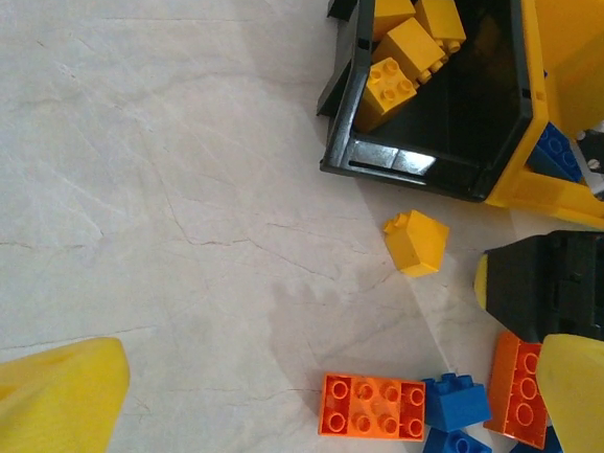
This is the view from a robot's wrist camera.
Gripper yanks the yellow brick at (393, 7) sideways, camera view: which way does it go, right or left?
left
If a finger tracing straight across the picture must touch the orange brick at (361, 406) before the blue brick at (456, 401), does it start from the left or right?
left
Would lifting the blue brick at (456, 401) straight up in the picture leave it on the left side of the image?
no
